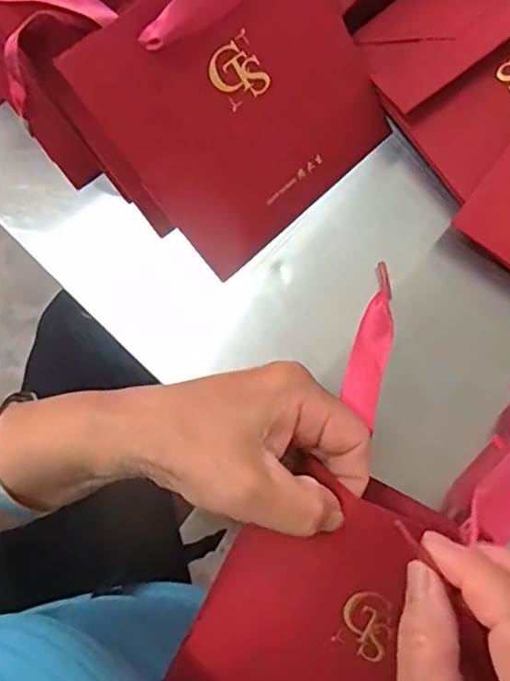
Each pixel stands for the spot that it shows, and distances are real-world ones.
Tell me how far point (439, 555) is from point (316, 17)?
0.261 metres

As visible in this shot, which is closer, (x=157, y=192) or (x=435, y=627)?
(x=435, y=627)

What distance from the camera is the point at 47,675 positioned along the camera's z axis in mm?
222

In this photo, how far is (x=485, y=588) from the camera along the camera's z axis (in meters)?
0.206

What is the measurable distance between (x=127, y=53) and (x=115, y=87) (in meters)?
0.017

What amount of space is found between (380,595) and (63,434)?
15.7 centimetres

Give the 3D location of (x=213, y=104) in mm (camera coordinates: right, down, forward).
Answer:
(-21, -120, 290)

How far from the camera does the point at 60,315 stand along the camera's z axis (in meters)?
0.576

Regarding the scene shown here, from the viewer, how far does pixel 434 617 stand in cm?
21.8

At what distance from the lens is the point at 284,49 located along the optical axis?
0.293m

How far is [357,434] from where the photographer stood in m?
0.261

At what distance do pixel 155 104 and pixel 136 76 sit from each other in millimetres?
16

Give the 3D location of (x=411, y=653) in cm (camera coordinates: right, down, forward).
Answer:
(5.6, 11.2, 21.5)

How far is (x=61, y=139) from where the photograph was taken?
0.319 m

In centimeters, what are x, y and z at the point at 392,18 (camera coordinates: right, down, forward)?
(8.1, -19.0, 33.3)

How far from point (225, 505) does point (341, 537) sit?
0.209 feet

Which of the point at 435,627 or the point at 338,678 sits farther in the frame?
the point at 338,678

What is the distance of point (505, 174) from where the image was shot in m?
0.310

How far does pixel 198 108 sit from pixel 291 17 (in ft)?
0.217

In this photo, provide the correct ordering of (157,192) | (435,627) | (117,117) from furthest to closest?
(157,192) → (117,117) → (435,627)

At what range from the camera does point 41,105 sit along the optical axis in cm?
29.5

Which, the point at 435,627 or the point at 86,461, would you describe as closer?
the point at 435,627

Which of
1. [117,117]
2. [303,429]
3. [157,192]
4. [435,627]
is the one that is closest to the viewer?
[435,627]
